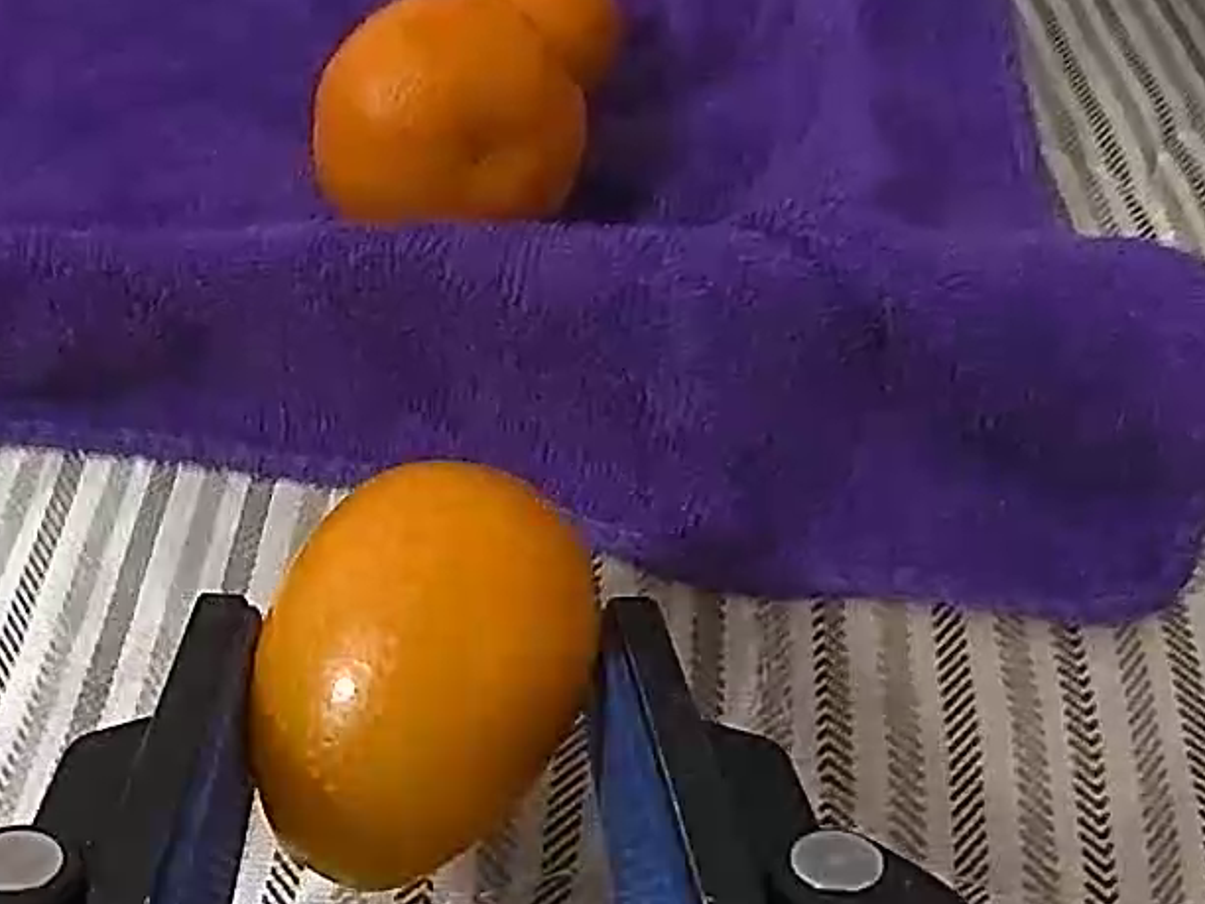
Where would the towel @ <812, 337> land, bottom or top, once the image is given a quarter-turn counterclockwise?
top

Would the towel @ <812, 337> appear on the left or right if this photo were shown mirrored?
left

